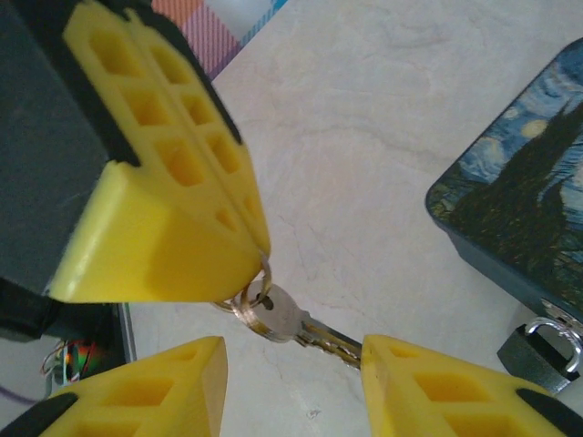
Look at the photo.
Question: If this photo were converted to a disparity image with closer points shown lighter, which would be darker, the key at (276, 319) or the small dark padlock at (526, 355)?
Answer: The small dark padlock.

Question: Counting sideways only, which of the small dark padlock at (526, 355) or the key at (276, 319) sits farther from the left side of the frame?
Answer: The small dark padlock.

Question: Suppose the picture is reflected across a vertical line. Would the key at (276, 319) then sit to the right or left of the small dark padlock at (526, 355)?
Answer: Right.

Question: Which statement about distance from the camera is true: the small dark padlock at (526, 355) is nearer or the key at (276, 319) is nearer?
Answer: The key is nearer.

